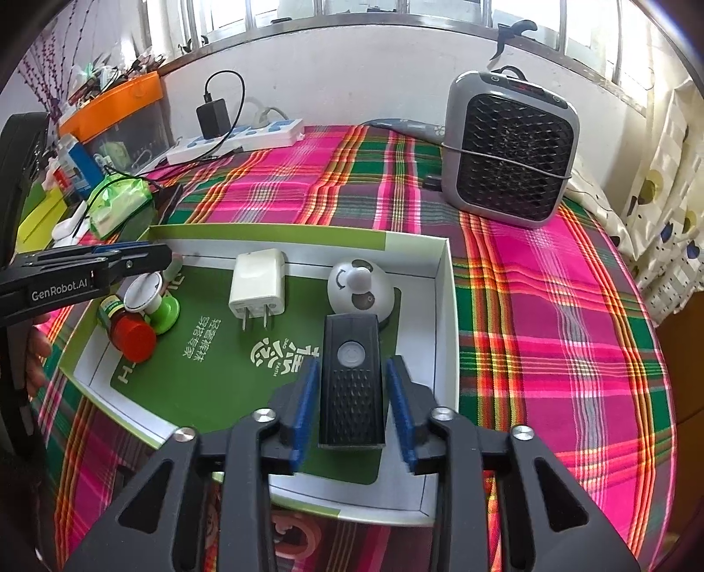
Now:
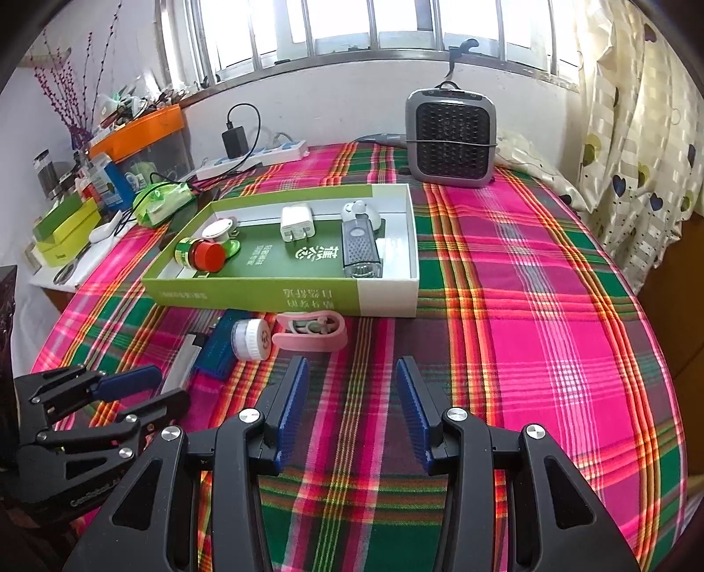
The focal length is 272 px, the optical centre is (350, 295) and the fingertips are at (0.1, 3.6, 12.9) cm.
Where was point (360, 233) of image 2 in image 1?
[355, 360]
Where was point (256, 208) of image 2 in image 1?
[208, 242]
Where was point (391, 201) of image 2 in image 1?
[414, 260]
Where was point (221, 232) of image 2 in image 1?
[149, 300]
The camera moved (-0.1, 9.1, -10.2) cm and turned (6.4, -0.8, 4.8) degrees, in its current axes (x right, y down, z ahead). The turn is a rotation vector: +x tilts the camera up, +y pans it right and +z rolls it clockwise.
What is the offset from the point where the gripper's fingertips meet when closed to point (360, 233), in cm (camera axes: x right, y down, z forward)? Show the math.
Same point in image 1: (355, 360)
Lens distortion: small
Without the rotation = (355, 360) rotated by (-6.4, 0.8, -4.8) degrees = (366, 392)
Shift in y = 392 - 233 = 159 px
Pixels from centre = 392 - 295 = 97 px
Depth = (focal length * move down - pixels from centre * move ahead) / shift = (272 * 9.1 - 97 * (-10.2)) / 159 = (2475.2 - (-989.4)) / 159 = 3464.6 / 159 = 21.8 cm
Right of the camera = (x - centre x) * depth / focal length = (360 - 350) * 21.8 / 272 = 0.8 cm
Down from the camera = (y - centre y) * depth / focal length = (233 - 295) * 21.8 / 272 = -5.0 cm
Offset = (right, down, depth) - fingertips = (0.8, -5.0, 21.8) - (0.1, 3.6, 12.9) = (0.7, -8.6, 8.9) cm
If I closed now, would that point be between the fingertips? no
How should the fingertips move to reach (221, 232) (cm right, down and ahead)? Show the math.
Same point in image 1: (149, 300)
Lens distortion: too large to triangulate
Depth by eye: about 23.4 cm
Right of the camera: about -12.3 cm
Down from the camera: about -6.0 cm
Offset = (right, down, depth) - fingertips = (-12.3, -6.0, 23.4) - (0.1, 3.6, 12.9) = (-12.4, -9.6, 10.5) cm
If I closed now, would that point be between the fingertips? no
